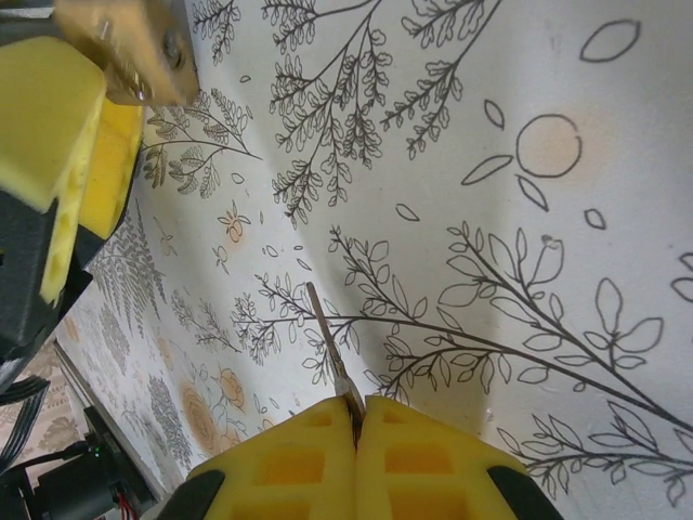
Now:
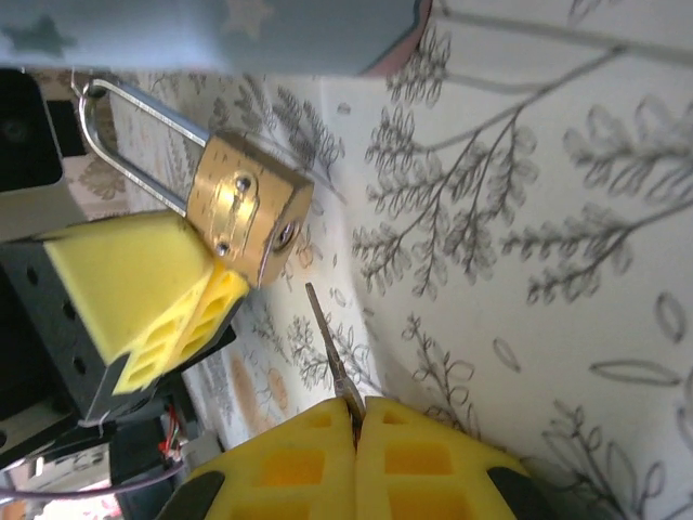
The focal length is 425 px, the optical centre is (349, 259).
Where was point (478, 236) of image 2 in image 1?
[365, 127]
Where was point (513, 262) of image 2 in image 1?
[393, 133]
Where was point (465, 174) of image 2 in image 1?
[345, 83]
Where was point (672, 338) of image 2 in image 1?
[500, 127]
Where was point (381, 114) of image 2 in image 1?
[275, 69]
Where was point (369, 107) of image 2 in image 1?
[265, 67]
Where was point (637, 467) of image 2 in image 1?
[509, 241]
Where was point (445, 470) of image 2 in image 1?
on the gripper
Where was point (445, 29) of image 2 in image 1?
out of view
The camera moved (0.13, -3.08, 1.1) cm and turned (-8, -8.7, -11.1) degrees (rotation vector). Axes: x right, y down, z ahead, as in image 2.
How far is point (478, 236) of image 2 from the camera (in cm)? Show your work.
Same point in image 1: (365, 127)
Lens distortion: small
Without the rotation = (365, 127) rotated by (8, 8.7, 11.1) degrees = (466, 68)
Parallax in y = 68 - 236 = -168 px
Pixels from centre = 68 - 259 = -191 px
Depth = (focal length * move down - pixels from centre * move ahead) / parallax = (425 * (-3.08) - (-191) * 1.1) / (-168) = (-1309 - (-210.1)) / (-168) = -1098.9 / (-168) = 6.5 cm
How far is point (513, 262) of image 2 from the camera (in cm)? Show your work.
Same point in image 1: (393, 133)
Lens distortion: small
Without the rotation = (393, 133) rotated by (8, 8.7, 11.1) degrees = (496, 79)
Parallax in y = 79 - 262 = -183 px
Pixels from centre = 79 - 259 = -180 px
Depth = (focal length * move down - pixels from centre * move ahead) / parallax = (425 * (-3.08) - (-180) * 1.1) / (-183) = (-1309 - (-198)) / (-183) = -1111 / (-183) = 6.1 cm
